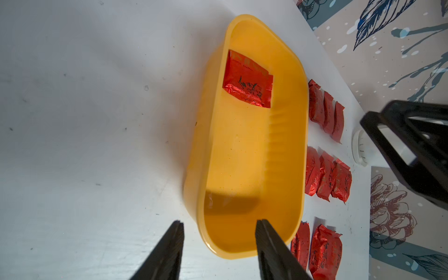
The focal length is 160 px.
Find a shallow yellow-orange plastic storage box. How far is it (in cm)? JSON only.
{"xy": [245, 185], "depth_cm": 23.6}
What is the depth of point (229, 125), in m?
0.229
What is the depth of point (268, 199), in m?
0.241
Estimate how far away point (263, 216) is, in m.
0.230
